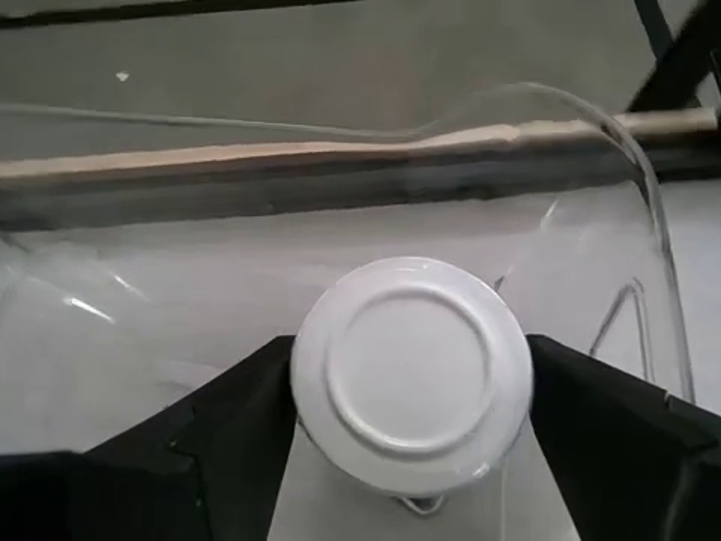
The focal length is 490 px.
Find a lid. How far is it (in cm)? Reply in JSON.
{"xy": [412, 382], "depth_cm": 8.9}
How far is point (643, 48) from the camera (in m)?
1.332
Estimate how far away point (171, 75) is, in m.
1.355
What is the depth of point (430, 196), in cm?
23.4
